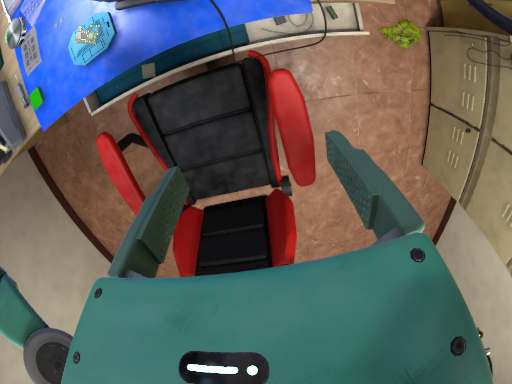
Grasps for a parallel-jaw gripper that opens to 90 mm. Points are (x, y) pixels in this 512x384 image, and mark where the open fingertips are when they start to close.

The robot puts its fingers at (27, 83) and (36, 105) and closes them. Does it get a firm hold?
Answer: No

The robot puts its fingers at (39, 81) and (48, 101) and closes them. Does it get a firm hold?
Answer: No

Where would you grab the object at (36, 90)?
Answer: [[34, 85], [44, 109]]

